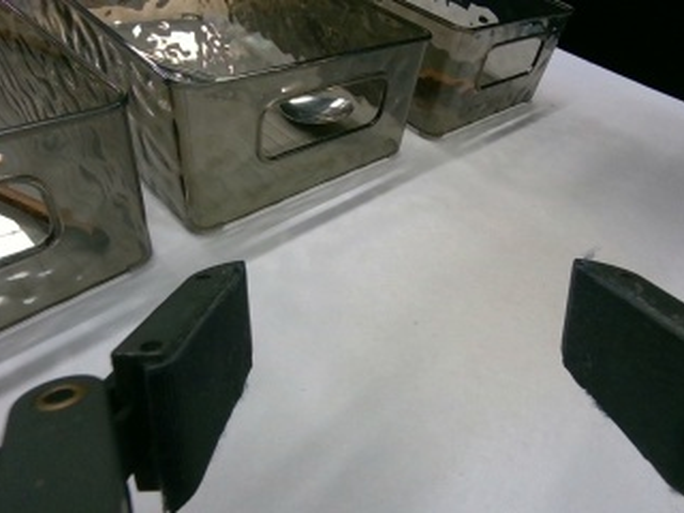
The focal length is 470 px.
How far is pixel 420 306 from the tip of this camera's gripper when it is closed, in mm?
103

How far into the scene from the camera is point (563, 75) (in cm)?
45.8

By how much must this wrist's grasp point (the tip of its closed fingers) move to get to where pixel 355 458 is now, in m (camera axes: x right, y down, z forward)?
(-0.012, 0.062, 0.047)

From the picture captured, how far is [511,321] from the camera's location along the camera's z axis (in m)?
0.213

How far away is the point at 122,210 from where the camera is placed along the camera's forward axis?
7.25 inches

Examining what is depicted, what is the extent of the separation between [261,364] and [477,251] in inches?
5.12

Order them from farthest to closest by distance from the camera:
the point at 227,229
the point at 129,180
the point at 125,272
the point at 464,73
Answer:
the point at 464,73
the point at 227,229
the point at 125,272
the point at 129,180

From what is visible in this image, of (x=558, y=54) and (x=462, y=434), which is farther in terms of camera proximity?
(x=558, y=54)

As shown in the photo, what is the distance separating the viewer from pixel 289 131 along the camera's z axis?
0.298 m

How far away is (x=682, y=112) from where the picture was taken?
43.4 centimetres

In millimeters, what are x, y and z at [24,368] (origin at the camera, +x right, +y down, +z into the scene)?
(-111, 39, 169)

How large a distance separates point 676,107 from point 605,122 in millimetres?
119

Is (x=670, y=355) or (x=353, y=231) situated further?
(x=353, y=231)

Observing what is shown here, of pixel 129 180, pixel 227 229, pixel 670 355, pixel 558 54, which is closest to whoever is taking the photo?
pixel 670 355

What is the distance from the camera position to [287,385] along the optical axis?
17.6cm

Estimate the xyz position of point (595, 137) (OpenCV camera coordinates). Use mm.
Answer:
(208, -97, 366)

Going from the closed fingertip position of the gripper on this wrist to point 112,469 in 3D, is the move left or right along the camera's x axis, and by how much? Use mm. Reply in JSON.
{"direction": "left", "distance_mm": 42}

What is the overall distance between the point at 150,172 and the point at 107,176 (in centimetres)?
6.4

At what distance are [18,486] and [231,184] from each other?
178 millimetres

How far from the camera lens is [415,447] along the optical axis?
0.539 ft

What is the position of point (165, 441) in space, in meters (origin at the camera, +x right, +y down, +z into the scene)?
(-0.025, 0.027, 0.068)

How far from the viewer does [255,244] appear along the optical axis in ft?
0.749

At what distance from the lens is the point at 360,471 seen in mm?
156

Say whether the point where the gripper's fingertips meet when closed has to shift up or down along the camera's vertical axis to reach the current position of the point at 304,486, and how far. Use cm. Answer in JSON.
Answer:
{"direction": "down", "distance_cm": 6.7}

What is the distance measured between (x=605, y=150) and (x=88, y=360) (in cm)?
37.0

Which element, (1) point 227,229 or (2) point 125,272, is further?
(1) point 227,229

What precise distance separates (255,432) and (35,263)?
9.8cm
